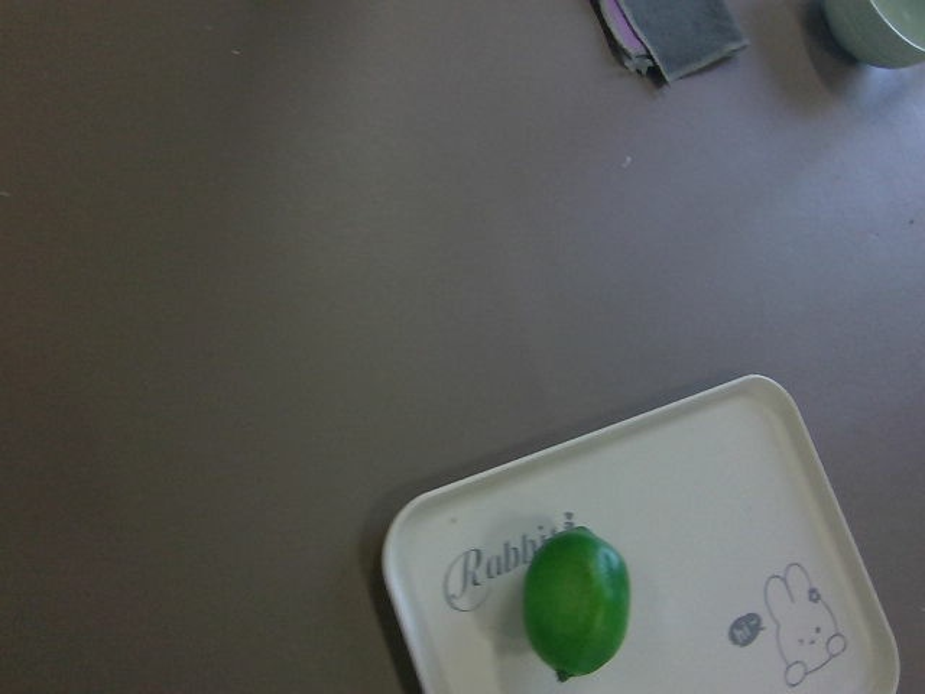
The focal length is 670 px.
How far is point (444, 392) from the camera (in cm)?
35.4
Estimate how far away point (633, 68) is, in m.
0.47
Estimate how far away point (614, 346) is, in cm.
40.8
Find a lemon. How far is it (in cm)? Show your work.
Pixel: (575, 589)
Edge pixels: (523, 603), (627, 603)
Span in the image = 627 - 523 = 104 px
Real span ≈ 4.9 cm
Depth = focal length × real span / span in the image = 670 × 4.9 / 104 = 31.6 cm
